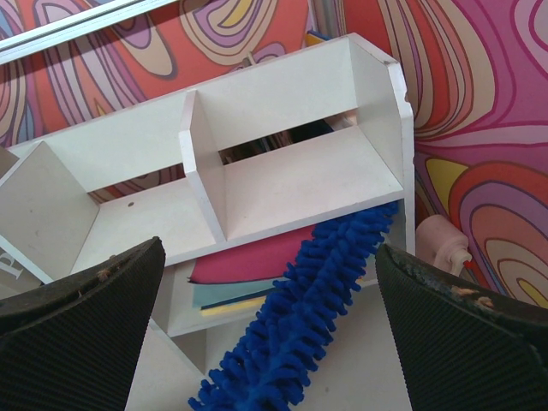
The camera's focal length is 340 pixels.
**Question:** Project the fingertip-to-pink bottle vector onto the approach axis: how long is it?
A) 87.8 cm
B) 41.4 cm
C) 19.5 cm
**Answer:** C) 19.5 cm

**Question:** In the direction the gripper is pointing, how far off is the bookshelf at (x=343, y=171)?
A) 19.0 cm
B) 41.5 cm
**Answer:** A) 19.0 cm

**Question:** Under 9.2 cm from my fingertips to the divider at (x=202, y=164)?
A) No
B) Yes
**Answer:** A) No

**Question:** left shift needed to align gripper with the bookshelf at (x=343, y=171)?
A) No
B) Yes
**Answer:** A) No

**Question:** I need to line up with the pink bottle. How far sideways?
A) 24.8 cm to the right
B) 24.8 cm to the left
**Answer:** A) 24.8 cm to the right

